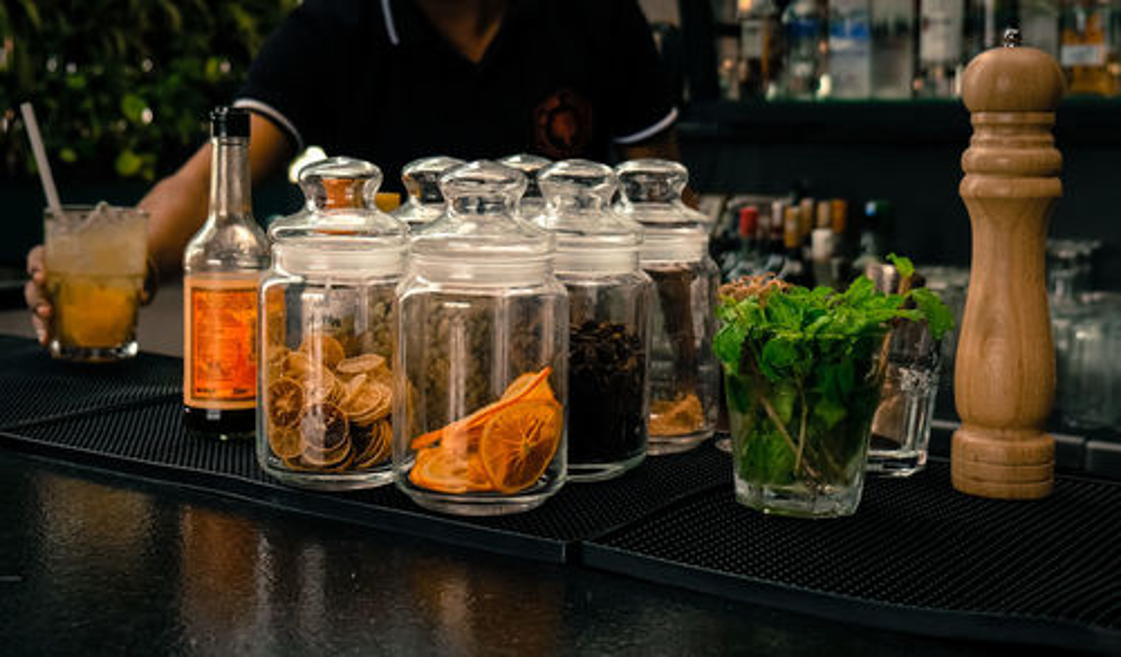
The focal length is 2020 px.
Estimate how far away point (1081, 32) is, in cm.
201.4
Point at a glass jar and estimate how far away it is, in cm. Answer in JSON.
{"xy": [483, 355], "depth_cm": 105.7}
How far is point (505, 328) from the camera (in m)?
1.061
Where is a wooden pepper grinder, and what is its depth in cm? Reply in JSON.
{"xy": [1010, 276], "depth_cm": 109.8}
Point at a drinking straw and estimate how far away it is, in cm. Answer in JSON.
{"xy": [41, 160], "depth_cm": 148.9}
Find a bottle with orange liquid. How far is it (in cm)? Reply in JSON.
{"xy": [225, 292], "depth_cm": 120.4}
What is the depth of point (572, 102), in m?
1.921
